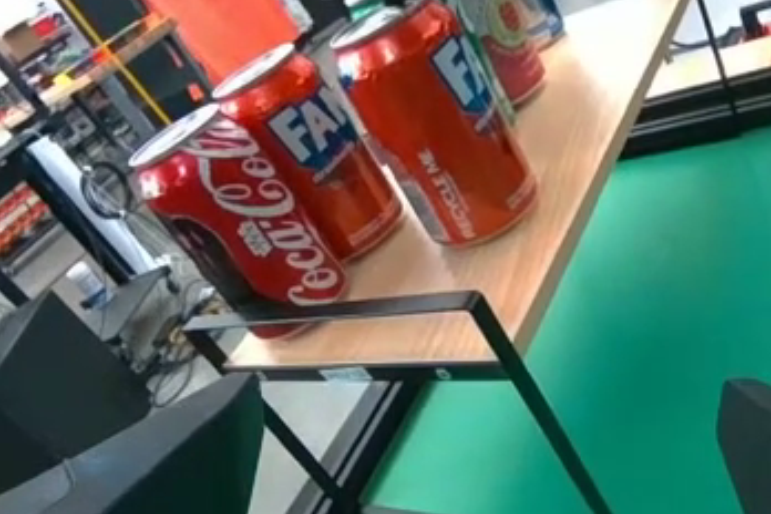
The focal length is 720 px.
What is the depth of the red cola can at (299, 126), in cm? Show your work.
Real size ≈ 12.3 cm
Opposite edges: (250, 63), (385, 236)
Apparent size = √((385 − 250)² + (236 − 63)²) = 219 px
Depth = focal length × real size ÷ apparent size = 720 × 12.3 ÷ 219 = 40.4 cm
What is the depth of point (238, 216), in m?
0.354
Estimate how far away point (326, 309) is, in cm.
33.7
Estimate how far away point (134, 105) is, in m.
3.798
